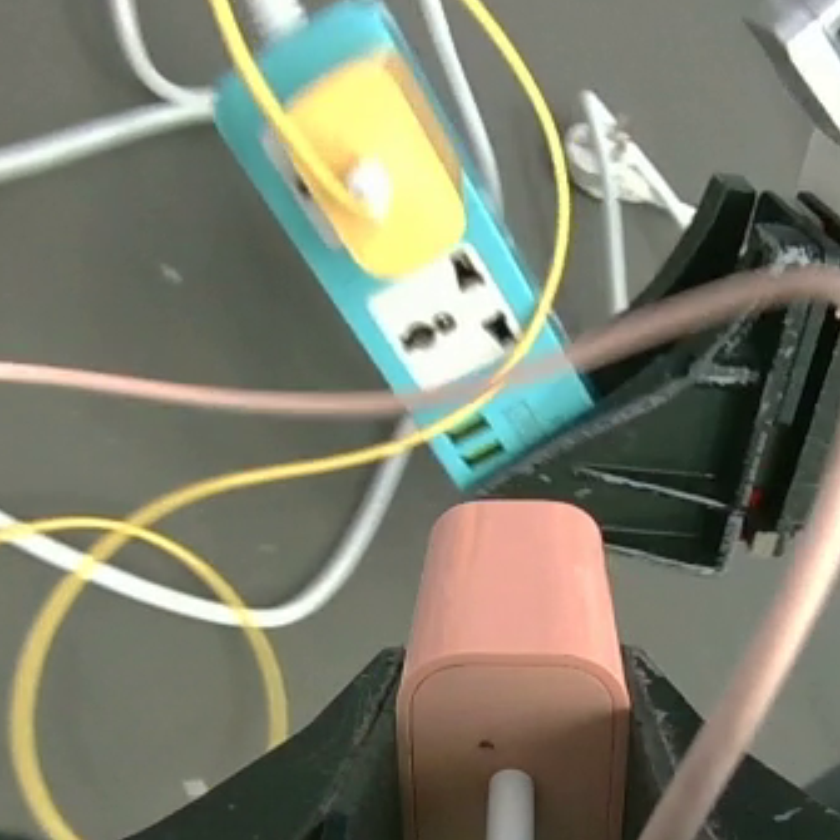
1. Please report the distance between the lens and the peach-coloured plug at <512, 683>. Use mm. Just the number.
114
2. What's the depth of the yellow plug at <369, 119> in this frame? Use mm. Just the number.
210
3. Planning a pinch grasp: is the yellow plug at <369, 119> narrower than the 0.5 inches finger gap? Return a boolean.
false
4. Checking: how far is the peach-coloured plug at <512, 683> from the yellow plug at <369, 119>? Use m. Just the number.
0.148
